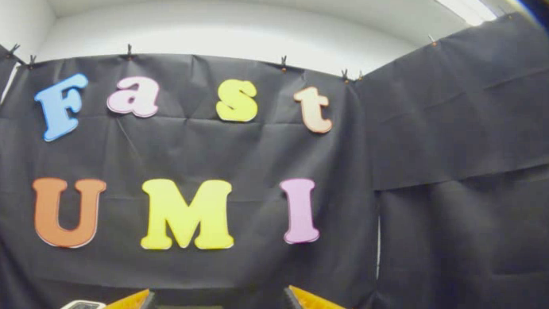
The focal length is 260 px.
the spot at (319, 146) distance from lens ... 123.6 cm
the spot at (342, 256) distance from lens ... 103.7 cm
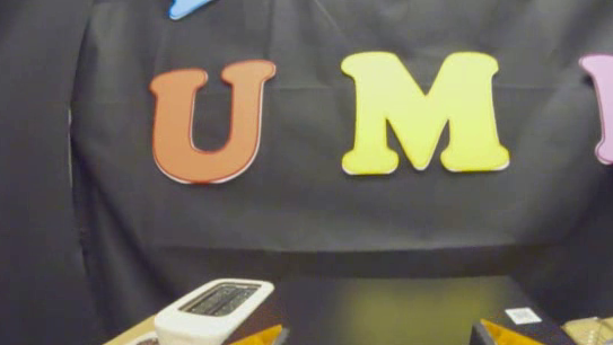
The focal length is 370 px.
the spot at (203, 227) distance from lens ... 77.8 cm
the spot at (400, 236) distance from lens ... 68.2 cm
